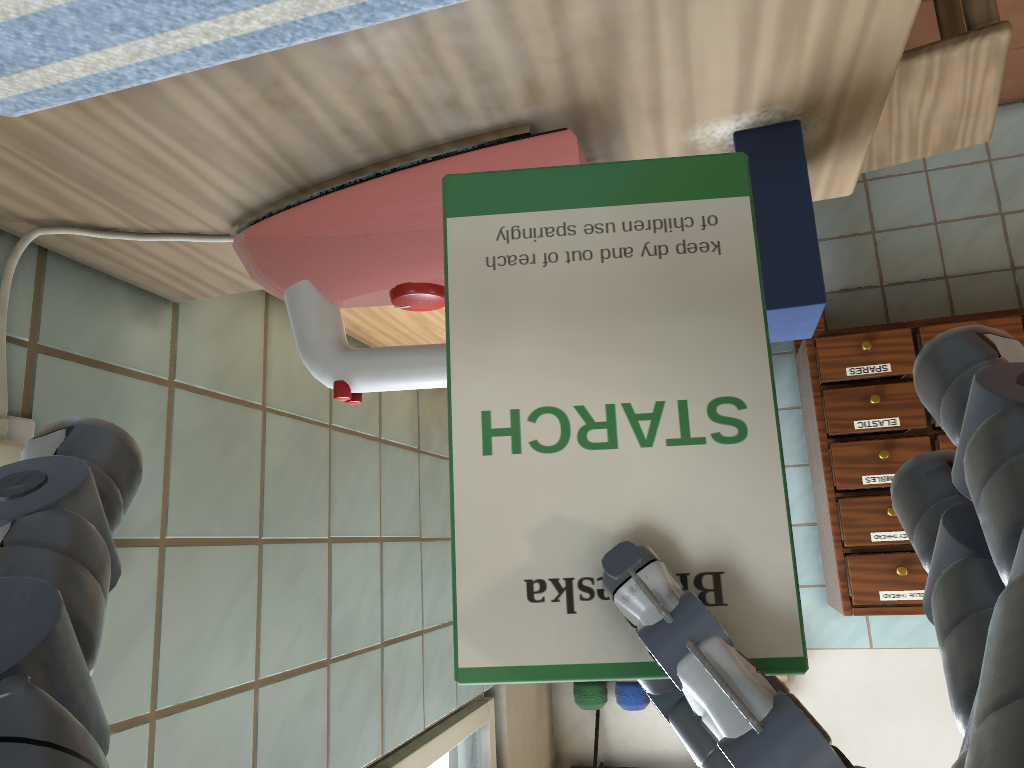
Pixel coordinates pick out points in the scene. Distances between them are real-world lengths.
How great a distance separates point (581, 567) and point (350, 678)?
33.92 inches

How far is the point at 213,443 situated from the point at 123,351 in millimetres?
142

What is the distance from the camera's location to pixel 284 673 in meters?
0.836

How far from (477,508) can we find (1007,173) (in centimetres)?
218.1

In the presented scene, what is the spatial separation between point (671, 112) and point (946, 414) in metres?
0.372

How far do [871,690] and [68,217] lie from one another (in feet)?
6.218

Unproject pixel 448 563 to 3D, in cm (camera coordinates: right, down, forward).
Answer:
(-11.7, 33.0, 134.8)

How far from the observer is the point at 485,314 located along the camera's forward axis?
0.760 feet

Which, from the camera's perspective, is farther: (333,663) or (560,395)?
(333,663)

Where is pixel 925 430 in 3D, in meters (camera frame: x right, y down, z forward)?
(0.902, 0.101, 1.602)

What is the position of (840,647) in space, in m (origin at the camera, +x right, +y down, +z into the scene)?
(0.798, 0.640, 1.783)

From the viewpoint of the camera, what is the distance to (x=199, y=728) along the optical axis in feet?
2.284

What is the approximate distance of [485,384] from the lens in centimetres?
22.7

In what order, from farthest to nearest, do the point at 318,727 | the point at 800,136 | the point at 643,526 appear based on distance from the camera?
1. the point at 318,727
2. the point at 800,136
3. the point at 643,526

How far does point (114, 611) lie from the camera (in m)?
0.615

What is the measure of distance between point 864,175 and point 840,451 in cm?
84.3

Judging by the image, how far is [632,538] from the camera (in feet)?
0.704

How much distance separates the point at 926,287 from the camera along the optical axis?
1.887 m

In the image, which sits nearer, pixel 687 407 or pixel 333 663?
pixel 687 407

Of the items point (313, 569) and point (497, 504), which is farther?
point (313, 569)

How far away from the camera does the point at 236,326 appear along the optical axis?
0.816 m

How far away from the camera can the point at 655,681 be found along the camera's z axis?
26.7cm

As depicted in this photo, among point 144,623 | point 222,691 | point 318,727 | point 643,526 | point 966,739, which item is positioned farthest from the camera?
point 318,727
